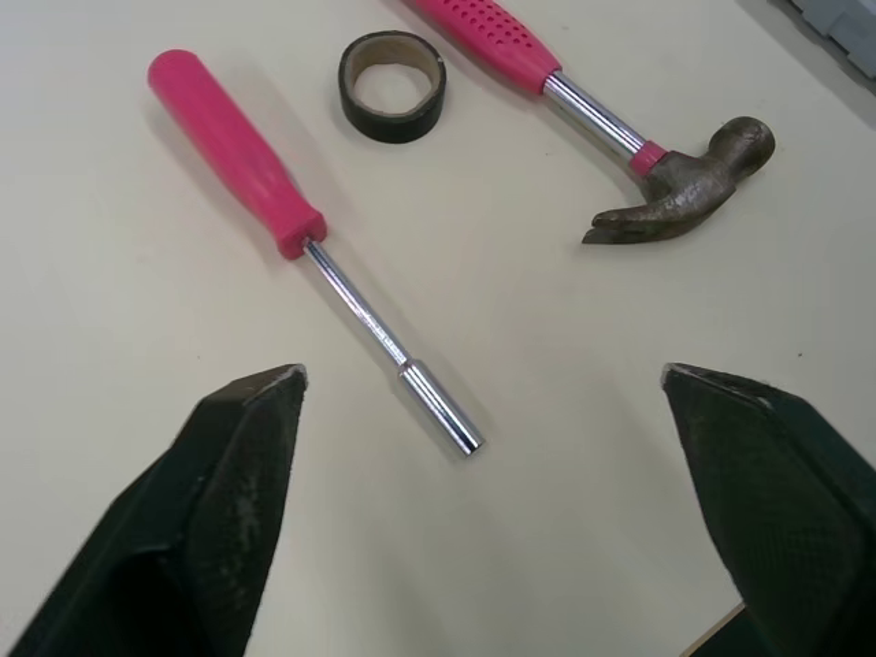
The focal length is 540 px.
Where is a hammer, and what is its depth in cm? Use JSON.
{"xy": [686, 188], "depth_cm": 18.2}
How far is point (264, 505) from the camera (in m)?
0.07
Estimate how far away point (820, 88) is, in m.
0.22
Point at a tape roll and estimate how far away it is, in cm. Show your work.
Pixel: (378, 48)
Edge pixels: (392, 32), (392, 143)
Apparent span = 143 − 32 = 111 px
Actual span ≈ 4.2 cm
Depth = focal length × actual span / apparent span = 540 × 4.2 / 111 = 20.4 cm
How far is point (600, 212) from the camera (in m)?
0.20
